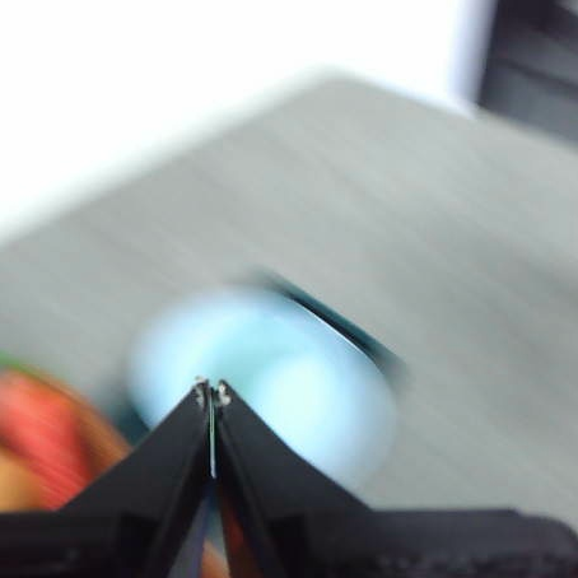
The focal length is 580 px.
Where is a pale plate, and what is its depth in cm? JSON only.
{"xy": [304, 386], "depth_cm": 55.1}
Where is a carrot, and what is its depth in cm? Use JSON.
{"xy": [35, 422], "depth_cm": 45.4}
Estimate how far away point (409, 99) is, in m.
0.96
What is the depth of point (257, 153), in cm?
86.2
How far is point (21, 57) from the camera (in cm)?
67.2
